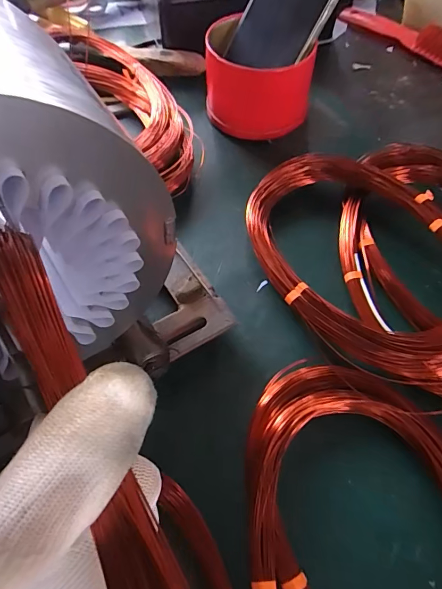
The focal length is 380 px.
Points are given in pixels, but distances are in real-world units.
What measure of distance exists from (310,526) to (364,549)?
3.2cm

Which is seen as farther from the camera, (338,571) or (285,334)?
(285,334)

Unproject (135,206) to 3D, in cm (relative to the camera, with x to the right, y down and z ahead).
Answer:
(-3.6, -3.5, 16.4)

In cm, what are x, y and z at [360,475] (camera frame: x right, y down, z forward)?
(8.8, 11.5, 22.6)

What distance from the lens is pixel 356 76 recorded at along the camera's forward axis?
0.48 metres

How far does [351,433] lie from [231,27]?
1.350 feet

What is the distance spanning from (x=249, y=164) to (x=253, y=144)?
0.03 m

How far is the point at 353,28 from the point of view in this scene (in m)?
0.53

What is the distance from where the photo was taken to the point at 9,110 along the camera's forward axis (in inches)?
4.38

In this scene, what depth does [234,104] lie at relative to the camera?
0.39 m

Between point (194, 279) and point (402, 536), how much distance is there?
206 mm

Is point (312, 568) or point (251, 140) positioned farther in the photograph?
point (251, 140)

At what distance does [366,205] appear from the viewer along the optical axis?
0.36m

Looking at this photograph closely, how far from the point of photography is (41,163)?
131mm

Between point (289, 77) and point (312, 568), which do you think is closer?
point (312, 568)

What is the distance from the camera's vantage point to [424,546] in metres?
0.20

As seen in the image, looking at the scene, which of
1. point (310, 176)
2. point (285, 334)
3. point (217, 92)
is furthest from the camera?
point (217, 92)

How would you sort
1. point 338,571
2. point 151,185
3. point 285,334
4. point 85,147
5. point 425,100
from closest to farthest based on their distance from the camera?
point 85,147, point 151,185, point 338,571, point 285,334, point 425,100

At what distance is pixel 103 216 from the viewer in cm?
15.5

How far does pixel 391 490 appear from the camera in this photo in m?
0.22

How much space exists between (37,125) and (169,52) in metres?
0.40

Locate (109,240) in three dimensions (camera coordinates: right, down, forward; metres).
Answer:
(-0.046, -0.021, 0.163)

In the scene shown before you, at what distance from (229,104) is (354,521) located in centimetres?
37.0
